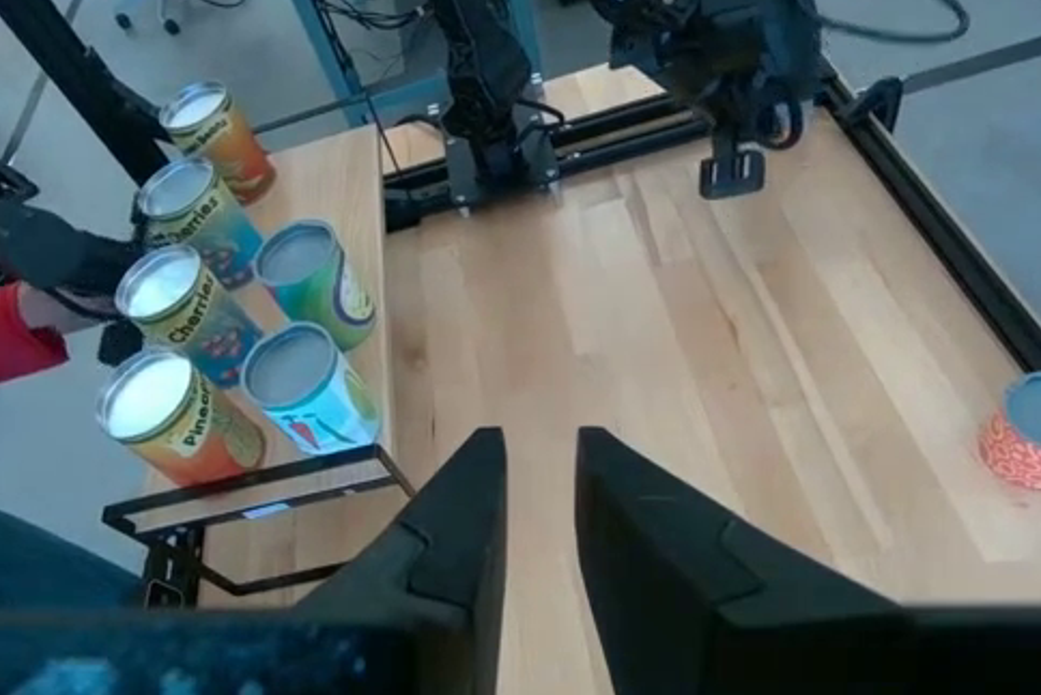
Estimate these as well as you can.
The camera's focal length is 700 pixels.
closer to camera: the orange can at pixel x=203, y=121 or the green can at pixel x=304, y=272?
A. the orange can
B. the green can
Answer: B
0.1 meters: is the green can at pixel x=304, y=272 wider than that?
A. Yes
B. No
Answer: B
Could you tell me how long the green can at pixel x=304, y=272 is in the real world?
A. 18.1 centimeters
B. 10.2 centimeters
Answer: B
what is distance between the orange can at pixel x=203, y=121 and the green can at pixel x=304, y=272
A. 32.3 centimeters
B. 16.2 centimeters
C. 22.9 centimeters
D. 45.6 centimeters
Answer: C
